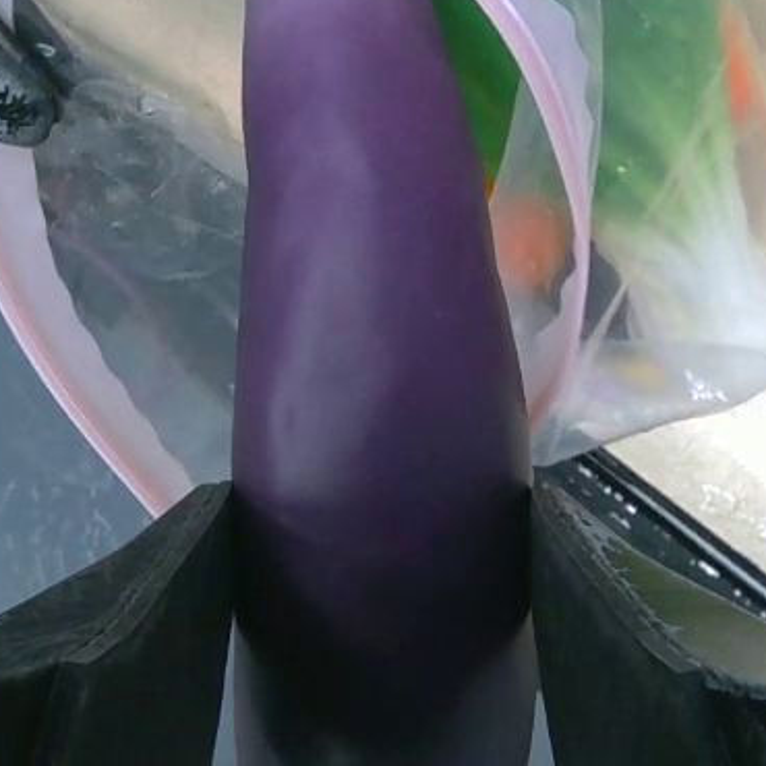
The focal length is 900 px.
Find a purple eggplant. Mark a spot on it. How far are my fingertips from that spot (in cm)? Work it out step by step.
Where the fingertips would meet: at (384, 502), depth ≈ 14.6 cm
Purple eggplant: at (379, 439), depth ≈ 13.0 cm
Ahead = object depth - fingertip depth = 13.0 - 14.6 = -1.6 cm
Right of the fingertips ≈ 0.0 cm
Down from the fingertips ≈ -1.3 cm
Distance = sqrt(ahead^2 + right^2 + down^2) = sqrt((-1.6)^2 + 0.0^2 + (-1.3)^2) = 2.1 cm
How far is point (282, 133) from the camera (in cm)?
14.3
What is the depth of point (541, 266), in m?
0.152
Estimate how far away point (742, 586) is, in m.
0.409
